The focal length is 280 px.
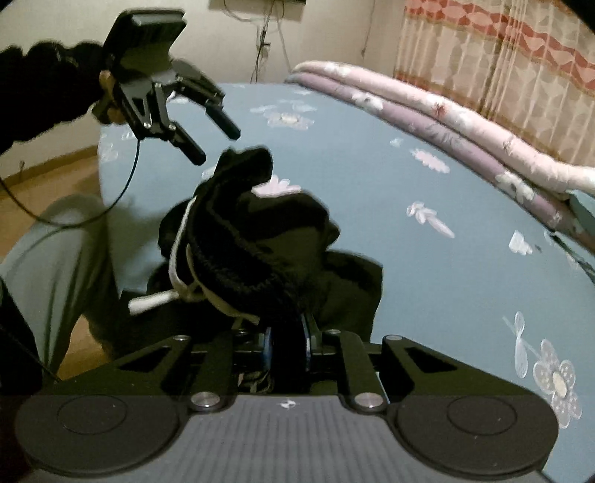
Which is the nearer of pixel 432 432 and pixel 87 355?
pixel 432 432

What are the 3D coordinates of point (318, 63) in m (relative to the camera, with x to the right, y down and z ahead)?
(0.159, -1.104, 1.302)

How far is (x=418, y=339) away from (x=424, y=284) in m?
0.094

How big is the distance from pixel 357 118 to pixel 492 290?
83.6cm

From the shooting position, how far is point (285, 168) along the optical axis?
1.723ft

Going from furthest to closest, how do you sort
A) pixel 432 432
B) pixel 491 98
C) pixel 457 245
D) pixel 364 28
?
pixel 364 28 → pixel 491 98 → pixel 457 245 → pixel 432 432

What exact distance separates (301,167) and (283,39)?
182.6 centimetres

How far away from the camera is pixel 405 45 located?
1876 mm

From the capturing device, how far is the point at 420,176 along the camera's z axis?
62.4cm

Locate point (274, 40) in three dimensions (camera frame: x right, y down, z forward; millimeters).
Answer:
(-119, -1609, 1599)

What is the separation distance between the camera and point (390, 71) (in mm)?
2182

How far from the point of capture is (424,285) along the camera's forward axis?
0.342 metres

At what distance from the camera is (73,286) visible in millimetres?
309

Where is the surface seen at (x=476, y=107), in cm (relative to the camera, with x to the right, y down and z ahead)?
(148.7, -119.7, 160.5)

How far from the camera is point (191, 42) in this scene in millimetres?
1340

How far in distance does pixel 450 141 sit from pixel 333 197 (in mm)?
708

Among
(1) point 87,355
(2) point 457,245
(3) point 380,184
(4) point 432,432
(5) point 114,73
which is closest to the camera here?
(4) point 432,432

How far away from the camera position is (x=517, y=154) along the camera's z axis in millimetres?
652

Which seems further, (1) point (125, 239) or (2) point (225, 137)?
(2) point (225, 137)

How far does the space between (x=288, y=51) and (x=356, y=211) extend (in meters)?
1.984

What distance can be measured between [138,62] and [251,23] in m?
1.878

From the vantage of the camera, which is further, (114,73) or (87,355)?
(87,355)

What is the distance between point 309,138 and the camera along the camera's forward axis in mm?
672
